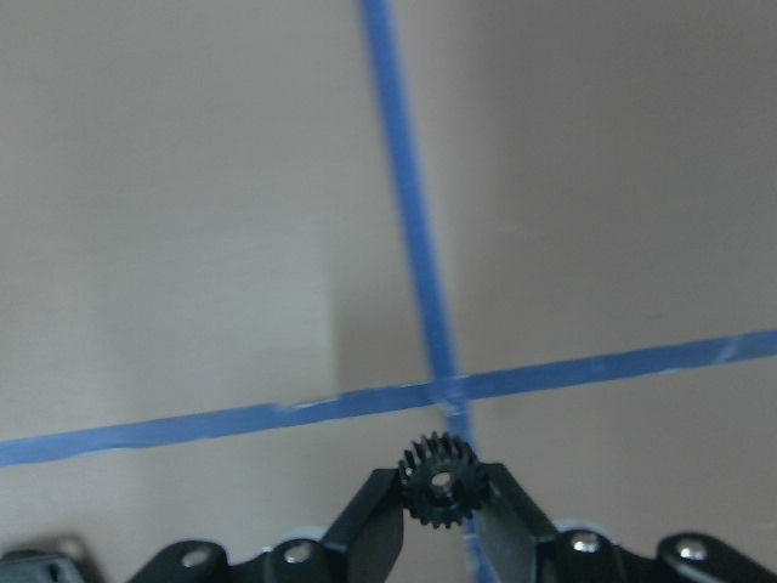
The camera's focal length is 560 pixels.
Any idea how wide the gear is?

21 millimetres

